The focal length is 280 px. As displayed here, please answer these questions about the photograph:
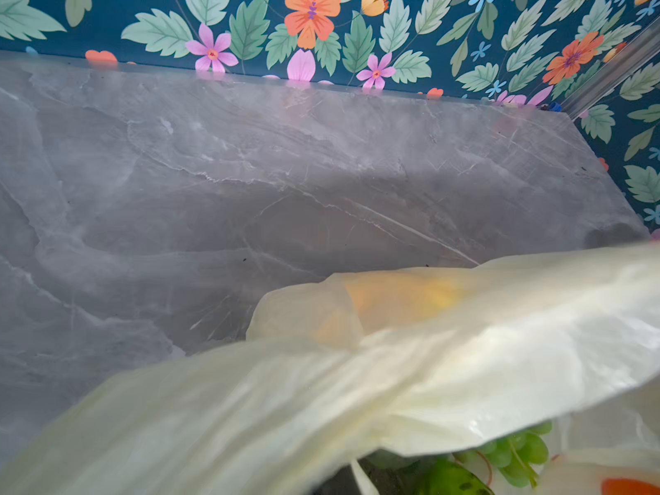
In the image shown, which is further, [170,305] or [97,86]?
[97,86]

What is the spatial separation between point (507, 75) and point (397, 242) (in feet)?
1.352

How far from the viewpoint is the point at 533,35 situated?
0.456 meters

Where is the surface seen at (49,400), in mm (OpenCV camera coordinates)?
(-197, 100, 184)

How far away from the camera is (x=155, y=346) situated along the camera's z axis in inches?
8.50

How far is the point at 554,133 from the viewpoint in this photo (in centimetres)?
56.3

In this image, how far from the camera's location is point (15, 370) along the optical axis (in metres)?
0.185

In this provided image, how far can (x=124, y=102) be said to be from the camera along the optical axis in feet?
0.993

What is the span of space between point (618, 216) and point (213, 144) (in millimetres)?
665

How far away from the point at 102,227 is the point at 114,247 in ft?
0.073

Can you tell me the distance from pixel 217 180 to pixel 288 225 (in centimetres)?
9.0

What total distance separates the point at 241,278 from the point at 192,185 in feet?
0.358

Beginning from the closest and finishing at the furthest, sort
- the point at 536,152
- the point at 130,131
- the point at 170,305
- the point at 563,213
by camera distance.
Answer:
the point at 170,305, the point at 130,131, the point at 563,213, the point at 536,152

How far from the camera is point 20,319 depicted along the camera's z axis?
0.197m

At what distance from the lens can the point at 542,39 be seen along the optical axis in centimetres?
46.6

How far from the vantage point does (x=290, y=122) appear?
0.364 m

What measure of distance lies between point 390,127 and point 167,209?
1.063 ft

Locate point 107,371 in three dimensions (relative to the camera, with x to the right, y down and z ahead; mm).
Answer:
(-168, 87, 200)

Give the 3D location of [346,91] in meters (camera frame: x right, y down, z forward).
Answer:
(0.024, -0.224, 0.427)

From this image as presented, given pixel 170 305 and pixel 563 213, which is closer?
pixel 170 305

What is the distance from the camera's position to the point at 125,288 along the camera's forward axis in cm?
22.6

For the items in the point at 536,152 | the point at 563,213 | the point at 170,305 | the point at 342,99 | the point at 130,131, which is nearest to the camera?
the point at 170,305

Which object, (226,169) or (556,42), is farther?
(556,42)
